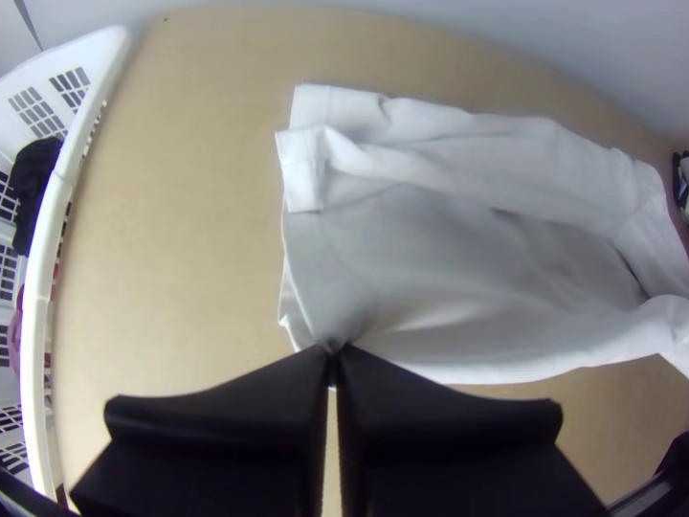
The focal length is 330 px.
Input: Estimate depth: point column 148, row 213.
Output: about 23.3 centimetres
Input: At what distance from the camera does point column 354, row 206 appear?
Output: about 25.2 centimetres
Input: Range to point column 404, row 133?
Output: about 27.6 centimetres
